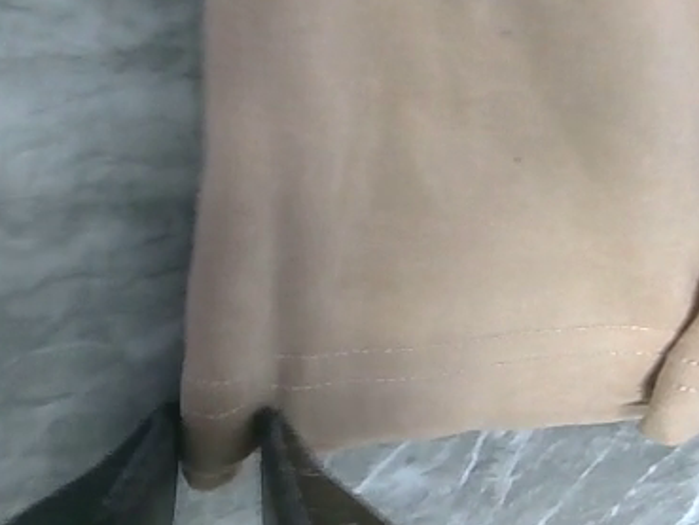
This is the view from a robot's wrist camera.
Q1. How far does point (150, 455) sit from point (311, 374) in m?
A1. 0.037 m

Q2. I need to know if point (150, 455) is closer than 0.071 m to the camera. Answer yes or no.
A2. no

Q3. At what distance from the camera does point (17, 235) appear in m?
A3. 0.116 m

